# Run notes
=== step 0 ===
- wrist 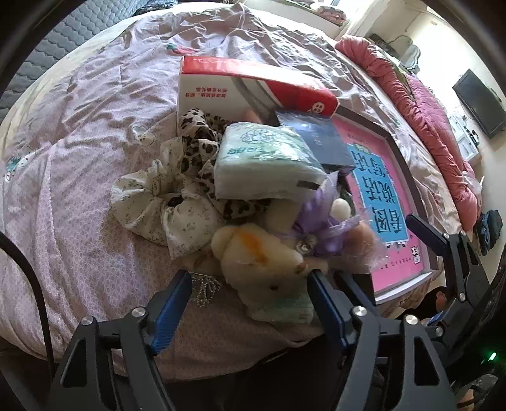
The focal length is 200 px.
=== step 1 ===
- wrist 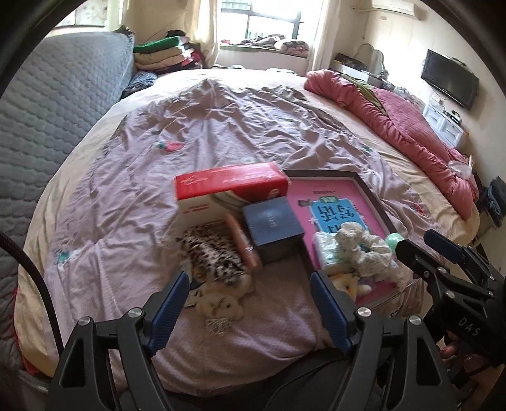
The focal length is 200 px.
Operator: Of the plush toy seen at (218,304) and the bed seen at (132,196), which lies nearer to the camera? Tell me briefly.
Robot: It's the plush toy.
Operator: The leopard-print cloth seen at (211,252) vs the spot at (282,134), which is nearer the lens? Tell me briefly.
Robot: The leopard-print cloth seen at (211,252) is nearer.
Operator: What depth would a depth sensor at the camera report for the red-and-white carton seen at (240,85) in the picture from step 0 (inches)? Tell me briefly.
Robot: Close to 5.9 in.
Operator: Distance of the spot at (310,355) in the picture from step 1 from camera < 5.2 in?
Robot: no
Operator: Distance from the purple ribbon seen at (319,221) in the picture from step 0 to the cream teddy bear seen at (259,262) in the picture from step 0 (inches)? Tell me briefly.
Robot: Looks like 1.7 in.
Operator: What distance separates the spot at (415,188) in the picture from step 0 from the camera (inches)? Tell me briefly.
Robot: Maybe 10.8 in.
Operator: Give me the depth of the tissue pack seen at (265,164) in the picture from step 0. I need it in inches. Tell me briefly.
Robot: Close to 3.5 in.
